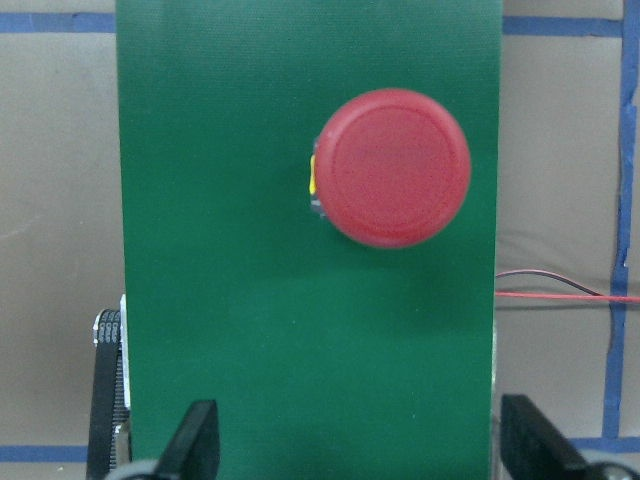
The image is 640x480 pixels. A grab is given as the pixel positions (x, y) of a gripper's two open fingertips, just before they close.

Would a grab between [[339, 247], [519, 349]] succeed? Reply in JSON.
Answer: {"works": false, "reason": "finger_hits_object"}

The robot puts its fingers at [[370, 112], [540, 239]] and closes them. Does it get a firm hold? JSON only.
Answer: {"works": false, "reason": "finger_hits_object"}

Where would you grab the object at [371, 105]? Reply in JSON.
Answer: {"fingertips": [[347, 77], [410, 266]]}

